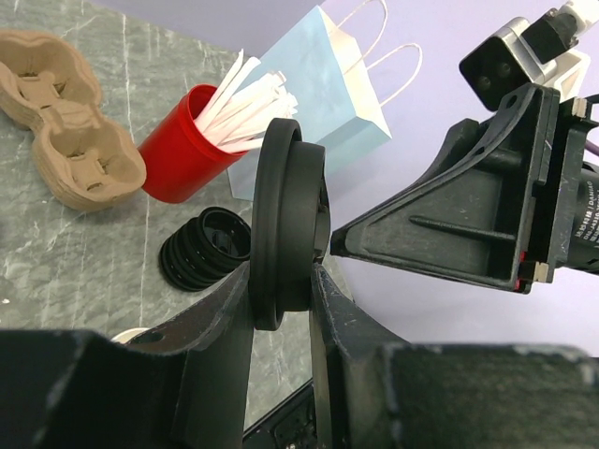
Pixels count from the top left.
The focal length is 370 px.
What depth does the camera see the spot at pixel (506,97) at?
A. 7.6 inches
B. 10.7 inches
A.
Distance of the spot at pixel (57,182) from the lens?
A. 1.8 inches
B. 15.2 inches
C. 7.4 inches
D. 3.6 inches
B.
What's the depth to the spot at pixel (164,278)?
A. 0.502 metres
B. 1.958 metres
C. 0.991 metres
A.
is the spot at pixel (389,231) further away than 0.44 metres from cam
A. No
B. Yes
A.
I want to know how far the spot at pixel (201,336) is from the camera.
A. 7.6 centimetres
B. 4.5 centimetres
A.
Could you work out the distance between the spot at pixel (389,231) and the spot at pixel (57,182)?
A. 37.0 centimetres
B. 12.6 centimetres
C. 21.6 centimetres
A.
